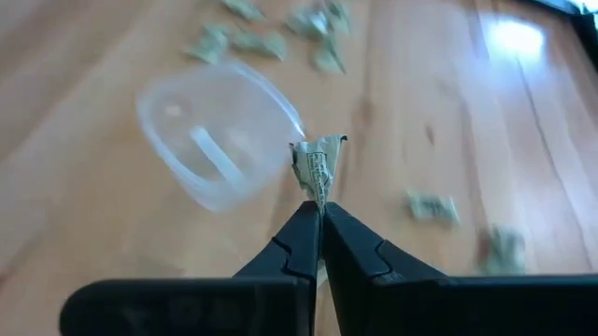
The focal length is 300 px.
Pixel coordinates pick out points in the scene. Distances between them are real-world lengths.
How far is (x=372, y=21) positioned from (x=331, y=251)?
0.363 m

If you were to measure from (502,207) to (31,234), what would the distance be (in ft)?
1.144

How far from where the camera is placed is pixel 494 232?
0.246 m

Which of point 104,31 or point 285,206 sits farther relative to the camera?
point 104,31

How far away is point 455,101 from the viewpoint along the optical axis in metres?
0.330

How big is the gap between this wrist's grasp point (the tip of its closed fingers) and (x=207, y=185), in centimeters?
12.9

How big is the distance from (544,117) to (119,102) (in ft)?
1.459

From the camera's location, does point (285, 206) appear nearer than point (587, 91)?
Yes

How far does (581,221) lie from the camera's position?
0.279 meters

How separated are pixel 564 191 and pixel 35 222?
17.10 inches

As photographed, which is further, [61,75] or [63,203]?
[61,75]

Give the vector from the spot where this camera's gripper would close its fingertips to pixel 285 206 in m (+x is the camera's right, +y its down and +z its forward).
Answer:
(-0.019, 0.010, 0.112)

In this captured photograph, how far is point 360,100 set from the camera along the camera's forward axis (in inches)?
11.68

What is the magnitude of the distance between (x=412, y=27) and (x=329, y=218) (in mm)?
384

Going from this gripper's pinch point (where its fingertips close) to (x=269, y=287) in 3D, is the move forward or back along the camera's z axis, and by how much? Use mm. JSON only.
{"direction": "back", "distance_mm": 74}

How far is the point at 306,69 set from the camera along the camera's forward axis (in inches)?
11.87

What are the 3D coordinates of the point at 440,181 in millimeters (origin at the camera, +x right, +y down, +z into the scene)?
(126, 13, 267)

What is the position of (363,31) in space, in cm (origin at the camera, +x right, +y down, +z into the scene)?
(8.0, -16.1, 36.0)

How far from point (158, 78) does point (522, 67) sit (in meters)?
0.447

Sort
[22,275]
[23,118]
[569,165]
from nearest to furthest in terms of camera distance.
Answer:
[22,275] < [23,118] < [569,165]

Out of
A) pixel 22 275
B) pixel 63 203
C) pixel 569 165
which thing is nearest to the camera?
pixel 22 275

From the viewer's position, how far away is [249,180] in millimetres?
222

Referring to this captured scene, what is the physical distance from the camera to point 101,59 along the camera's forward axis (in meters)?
0.252

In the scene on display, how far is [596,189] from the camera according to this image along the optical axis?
309 millimetres

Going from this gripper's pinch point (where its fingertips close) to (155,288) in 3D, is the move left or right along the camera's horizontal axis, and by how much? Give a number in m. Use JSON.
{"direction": "left", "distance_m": 0.027}

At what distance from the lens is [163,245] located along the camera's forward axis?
0.189 m

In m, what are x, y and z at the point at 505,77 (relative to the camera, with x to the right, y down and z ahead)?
(0.263, -0.112, 0.379)
